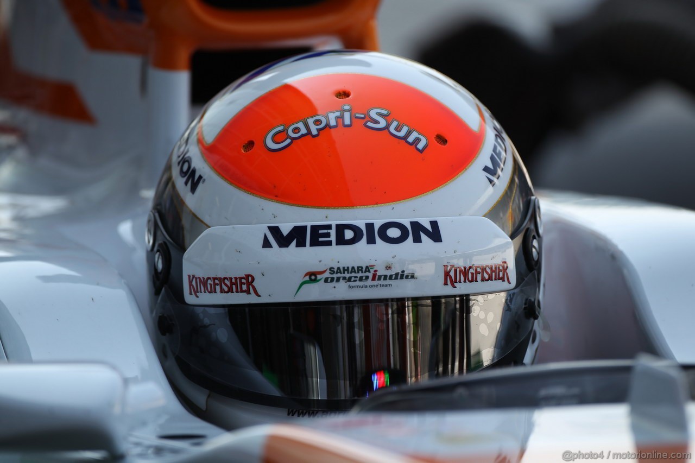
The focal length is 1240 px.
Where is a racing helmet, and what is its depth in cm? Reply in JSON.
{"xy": [339, 240], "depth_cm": 78.8}
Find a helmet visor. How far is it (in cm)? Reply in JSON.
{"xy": [340, 344], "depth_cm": 78.5}
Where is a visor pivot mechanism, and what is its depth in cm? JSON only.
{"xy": [161, 267], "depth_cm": 84.7}
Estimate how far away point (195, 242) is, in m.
0.82
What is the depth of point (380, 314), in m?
0.78
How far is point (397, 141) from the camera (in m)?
0.83
